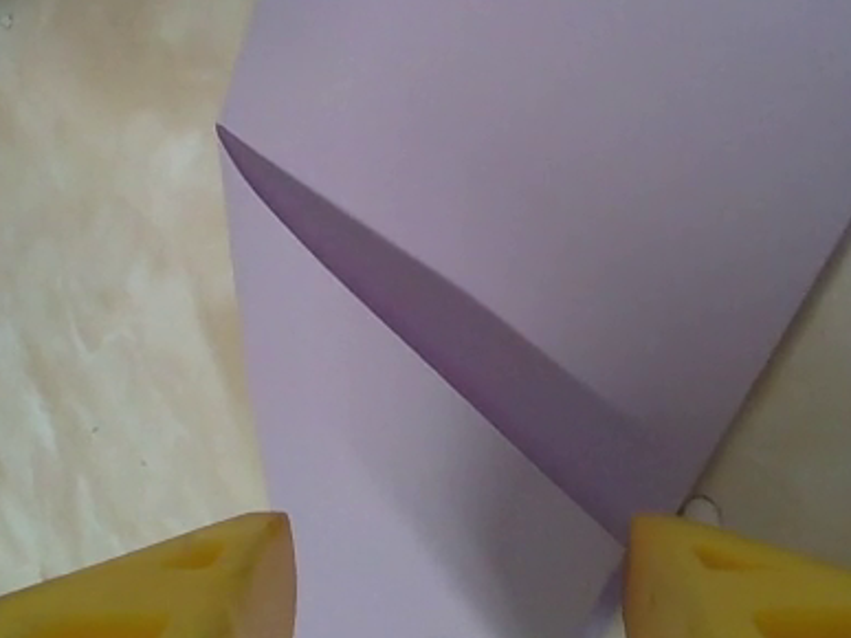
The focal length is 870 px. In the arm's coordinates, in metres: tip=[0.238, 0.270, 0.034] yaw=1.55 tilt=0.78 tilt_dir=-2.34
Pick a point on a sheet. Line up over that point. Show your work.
Sheet: pixel (654, 3)
Spot straight below the gripper: (560, 512)
Offset right in the image ~ 0.014 m
Offset up in the image ~ 0.064 m
Image right, in the arm's axes = (cos(yaw), sin(yaw)) = (cos(1.55), sin(1.55)) = (0.021, 1.000)
Image up, in the arm's axes = (-sin(yaw), cos(yaw)) = (-1.000, 0.021)
Move = offset right * image right + offset up * image up = 0.014 * (0.021, 1.000) + 0.064 * (-1.000, 0.021) = (-0.064, 0.015) m
New position = tip + move = (0.238, 0.270) + (-0.064, 0.015) = (0.174, 0.285) m
Length of the move = sqrt((-0.064)**2 + 0.015**2) = 0.066 m
Already lined up (within 0.02 m)? 0.066 >= 0.02, so no
